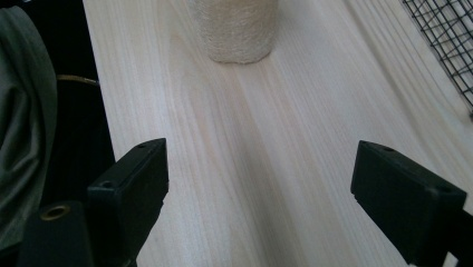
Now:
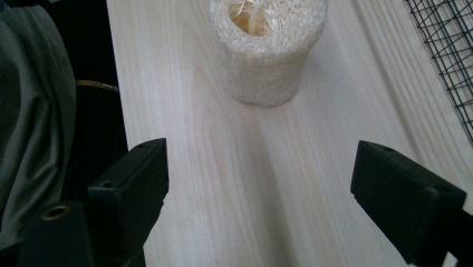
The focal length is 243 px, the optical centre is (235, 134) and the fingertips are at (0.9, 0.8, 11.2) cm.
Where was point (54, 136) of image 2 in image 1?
[34, 128]
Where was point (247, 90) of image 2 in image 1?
[221, 44]
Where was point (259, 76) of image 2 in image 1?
[230, 19]
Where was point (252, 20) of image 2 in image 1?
out of view
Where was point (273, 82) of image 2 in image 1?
[246, 29]
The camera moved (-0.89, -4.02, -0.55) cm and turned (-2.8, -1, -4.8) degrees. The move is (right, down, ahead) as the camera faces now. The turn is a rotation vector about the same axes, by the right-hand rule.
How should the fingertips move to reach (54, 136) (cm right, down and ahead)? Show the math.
In image 1: (34, 128)
Lens distortion: small
Corrected for the turn = (34, 128) rotated by (2.8, 1, 4.8) degrees = (42, 100)
Shift in y = 100 - 136 = -36 px
Pixels from centre = 100 - 134 = -34 px
Depth = (focal length * move down - pixels from centre * move ahead) / shift = (243 * (-4.02) - (-34) * (-0.55)) / (-36) = (-976.86 - 18.7) / (-36) = -995.56 / (-36) = 27.7 cm
Right of the camera ~ -20.9 cm
Down from the camera ~ 0.2 cm
From the fingertips = (right, down, depth) - fingertips = (-20.9, 0.2, 27.7) - (0.9, 0.8, 11.2) = (-21.8, -0.6, 16.5) cm
Between the fingers? no
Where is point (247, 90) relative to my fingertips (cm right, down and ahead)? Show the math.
In image 1: (221, 44)
Lens distortion: small
Corrected for the turn = (221, 44) rotated by (2.8, 1, 4.8) degrees = (233, 30)
Shift in y = 30 - 90 = -60 px
Pixels from centre = 30 - 134 = -104 px
Depth = (focal length * move down - pixels from centre * move ahead) / shift = (243 * (-4.02) - (-104) * (-0.55)) / (-60) = (-976.86 - 57.2) / (-60) = -1034.06 / (-60) = 17.2 cm
Right of the camera = (x - centre x) * depth / focal length = (247 - 235) * 17.2 / 243 = 0.8 cm
Down from the camera = (y - centre y) * depth / focal length = (90 - 134) * 17.2 / 243 = -3.1 cm
From the fingertips = (right, down, depth) - fingertips = (0.8, -3.1, 17.2) - (0.9, 0.8, 11.2) = (-0.1, -3.9, 6.0) cm
Between the fingers? no
